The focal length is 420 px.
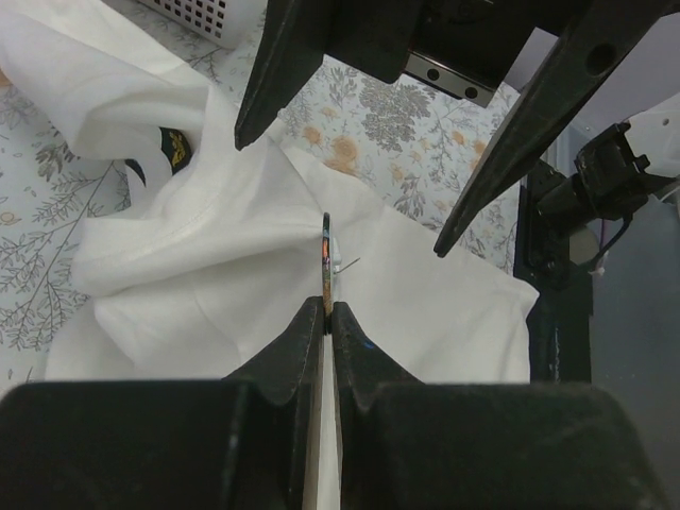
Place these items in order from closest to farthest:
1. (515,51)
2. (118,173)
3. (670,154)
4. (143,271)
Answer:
(515,51)
(143,271)
(118,173)
(670,154)

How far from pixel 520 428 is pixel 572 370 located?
0.51 m

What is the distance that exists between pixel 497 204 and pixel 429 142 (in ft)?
0.38

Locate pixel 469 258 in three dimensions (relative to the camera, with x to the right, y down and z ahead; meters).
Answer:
(0.151, 0.000, 0.458)

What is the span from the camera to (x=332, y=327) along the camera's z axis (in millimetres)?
118

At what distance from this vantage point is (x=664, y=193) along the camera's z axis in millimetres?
739

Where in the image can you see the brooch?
(327,250)

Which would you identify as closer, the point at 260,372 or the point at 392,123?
the point at 260,372

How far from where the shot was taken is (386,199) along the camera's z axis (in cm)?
45.0

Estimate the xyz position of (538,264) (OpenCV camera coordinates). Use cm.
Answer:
(25.2, 0.6, 50.6)

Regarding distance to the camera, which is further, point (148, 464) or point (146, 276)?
point (146, 276)

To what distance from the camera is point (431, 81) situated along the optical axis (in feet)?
0.65

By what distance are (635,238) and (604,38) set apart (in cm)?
65.1

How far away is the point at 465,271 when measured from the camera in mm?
448

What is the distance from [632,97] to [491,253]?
45.6 cm

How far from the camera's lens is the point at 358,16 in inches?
7.27

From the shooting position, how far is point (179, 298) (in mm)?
213

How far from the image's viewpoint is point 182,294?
213 mm
